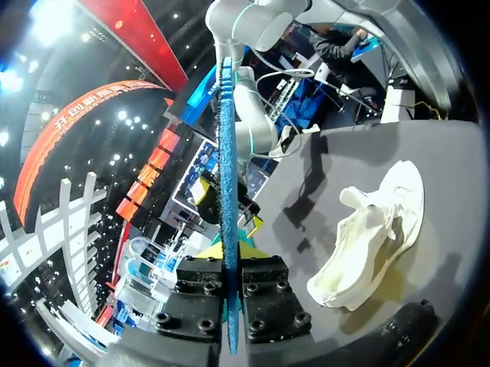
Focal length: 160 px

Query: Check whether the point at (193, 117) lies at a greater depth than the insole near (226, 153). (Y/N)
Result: Y
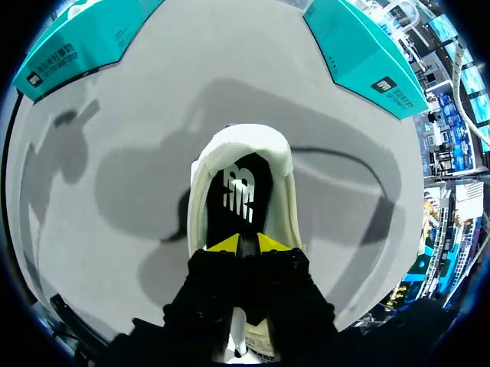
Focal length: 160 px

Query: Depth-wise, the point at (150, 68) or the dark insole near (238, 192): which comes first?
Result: the dark insole near (238, 192)
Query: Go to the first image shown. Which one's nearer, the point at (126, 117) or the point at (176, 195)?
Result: the point at (126, 117)
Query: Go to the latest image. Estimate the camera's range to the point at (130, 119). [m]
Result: around 0.16 meters
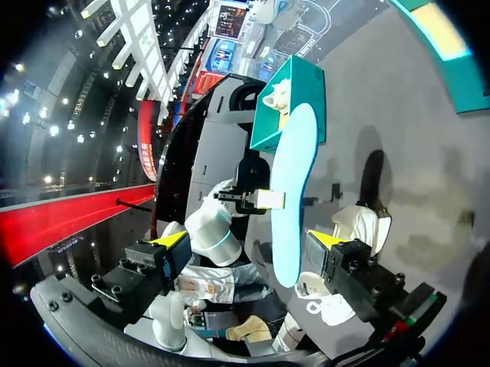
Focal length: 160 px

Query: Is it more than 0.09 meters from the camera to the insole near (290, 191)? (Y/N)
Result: Y
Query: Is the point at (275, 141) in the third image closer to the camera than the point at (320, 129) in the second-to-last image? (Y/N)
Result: N
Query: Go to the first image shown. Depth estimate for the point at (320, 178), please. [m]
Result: around 0.51 meters
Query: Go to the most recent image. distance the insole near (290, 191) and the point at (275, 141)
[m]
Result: around 0.40 meters
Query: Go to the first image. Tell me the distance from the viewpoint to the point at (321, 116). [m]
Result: around 2.28 meters
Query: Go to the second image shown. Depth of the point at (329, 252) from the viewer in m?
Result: around 0.22 meters
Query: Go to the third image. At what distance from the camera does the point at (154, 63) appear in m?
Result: around 4.96 meters
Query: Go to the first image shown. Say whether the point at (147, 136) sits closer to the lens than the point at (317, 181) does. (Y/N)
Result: N
